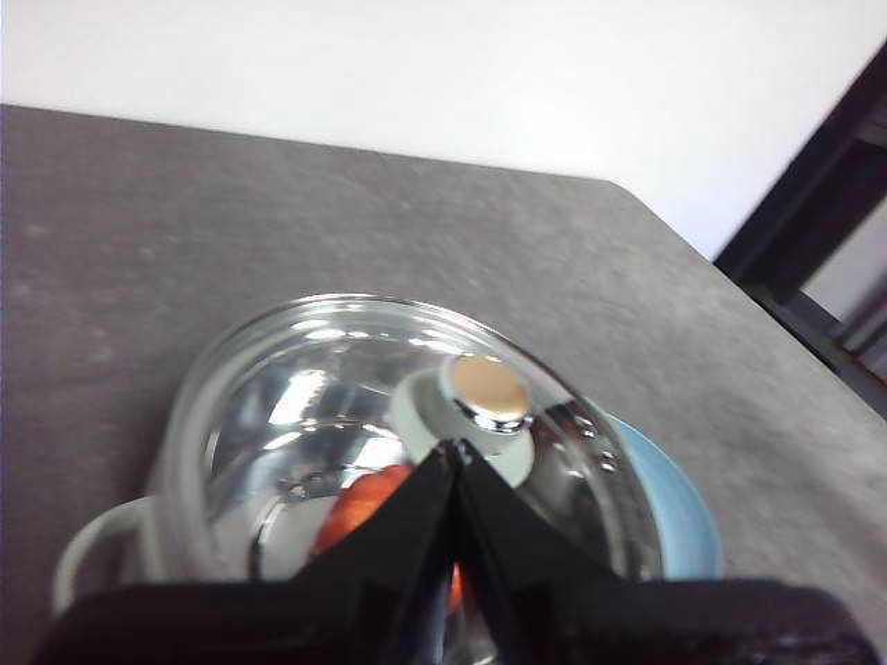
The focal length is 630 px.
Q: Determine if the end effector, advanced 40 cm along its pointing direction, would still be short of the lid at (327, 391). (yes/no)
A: no
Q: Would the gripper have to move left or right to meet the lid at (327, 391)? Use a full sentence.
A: For alignment with the lid at (327, 391), the direction of travel is left.
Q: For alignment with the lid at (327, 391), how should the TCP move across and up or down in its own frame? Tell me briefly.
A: Shift 7.4 cm left and 9.0 cm down.
